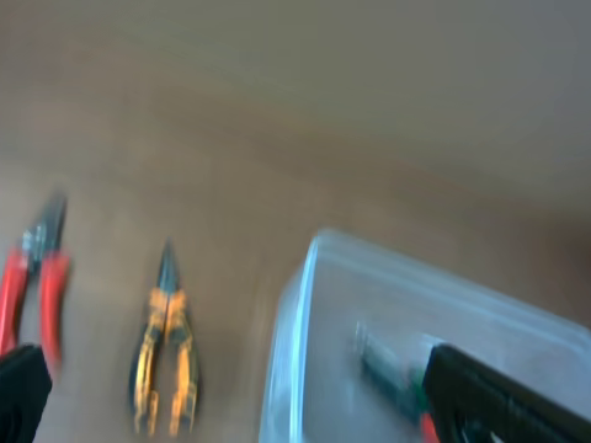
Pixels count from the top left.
<question>What is the Euclidean distance from the gripper fingertips to the container located at (420,308)? I need it in cm. A rough figure will do.</question>
<answer>36 cm.</answer>
